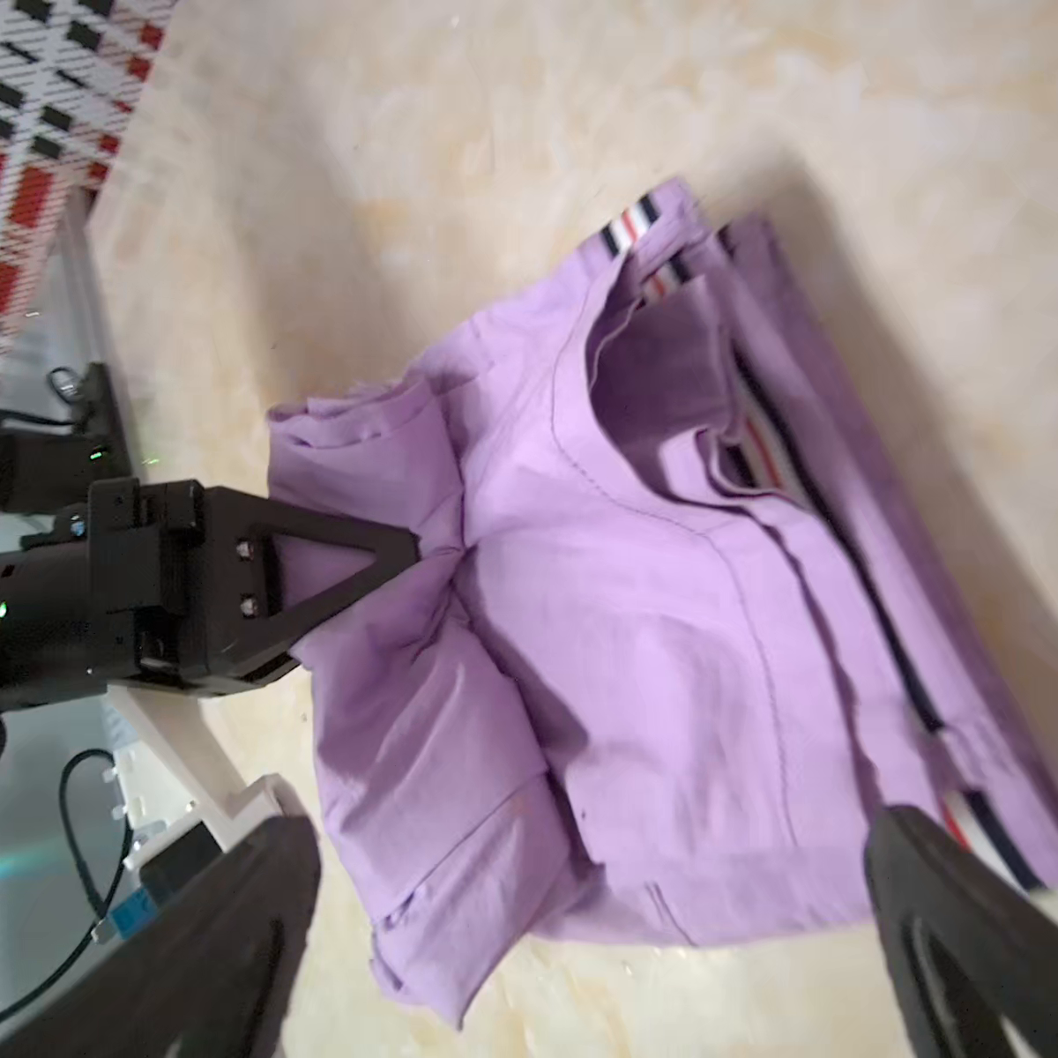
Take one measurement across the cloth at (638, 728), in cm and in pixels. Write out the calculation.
Real size ≈ 22.3 cm
Edge pixels: (444, 339), (745, 940)
Size in the image = sqrt((745 - 444)^2 + (940 - 339)^2) = 672 px
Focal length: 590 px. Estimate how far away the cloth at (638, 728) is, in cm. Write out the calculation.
Distance = focal length * real size / size in the image = 590 * 22.3 / 672 = 19.6 cm
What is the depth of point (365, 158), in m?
0.338
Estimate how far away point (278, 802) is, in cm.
23.6
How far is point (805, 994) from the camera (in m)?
0.178
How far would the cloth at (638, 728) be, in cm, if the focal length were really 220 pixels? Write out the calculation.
Distance = focal length * real size / size in the image = 220 * 22.3 / 672 = 7.3 cm
